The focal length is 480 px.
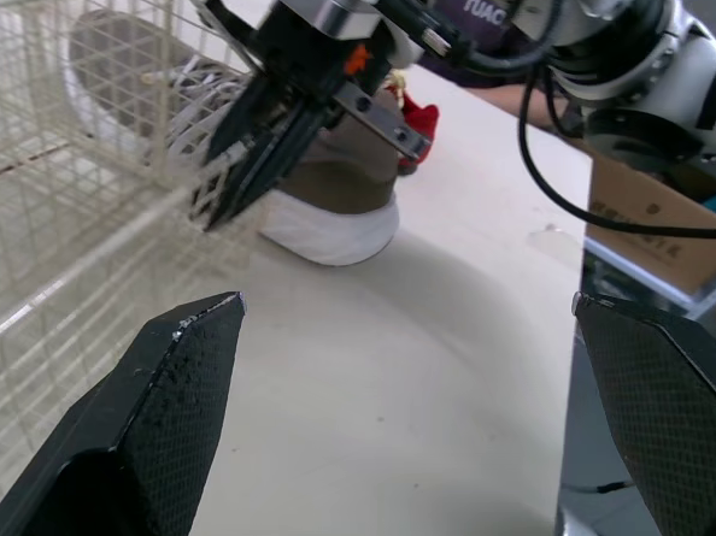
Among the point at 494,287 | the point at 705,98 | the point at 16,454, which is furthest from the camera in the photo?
the point at 494,287

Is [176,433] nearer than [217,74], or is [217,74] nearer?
[176,433]

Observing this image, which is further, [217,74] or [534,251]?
[534,251]

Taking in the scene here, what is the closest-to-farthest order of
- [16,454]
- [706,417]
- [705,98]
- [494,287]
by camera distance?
1. [706,417]
2. [16,454]
3. [705,98]
4. [494,287]

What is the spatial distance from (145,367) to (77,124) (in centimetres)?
27.8

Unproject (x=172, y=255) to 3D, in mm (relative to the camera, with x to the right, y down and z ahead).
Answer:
(-91, -6, 236)

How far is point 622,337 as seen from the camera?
3.20 inches

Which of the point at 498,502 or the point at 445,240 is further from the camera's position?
the point at 445,240

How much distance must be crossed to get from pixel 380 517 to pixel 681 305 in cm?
169.5

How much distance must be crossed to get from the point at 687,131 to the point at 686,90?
0.02 m

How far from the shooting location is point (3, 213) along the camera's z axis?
24.4 cm

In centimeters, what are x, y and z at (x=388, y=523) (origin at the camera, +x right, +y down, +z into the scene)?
(1.3, 11.0, 20.3)

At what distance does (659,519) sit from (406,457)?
16.9 centimetres

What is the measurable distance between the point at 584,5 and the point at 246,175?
17.8 centimetres

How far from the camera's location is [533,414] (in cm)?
27.8

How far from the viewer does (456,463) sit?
23.6cm

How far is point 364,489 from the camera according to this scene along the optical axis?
0.21m

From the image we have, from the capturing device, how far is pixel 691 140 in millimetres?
257

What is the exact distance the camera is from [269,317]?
257 mm

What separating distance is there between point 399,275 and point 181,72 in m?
0.19

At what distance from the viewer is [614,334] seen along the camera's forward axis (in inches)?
3.31

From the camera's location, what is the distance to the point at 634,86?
25.2cm

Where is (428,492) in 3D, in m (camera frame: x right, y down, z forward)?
(0.033, 0.105, 0.220)
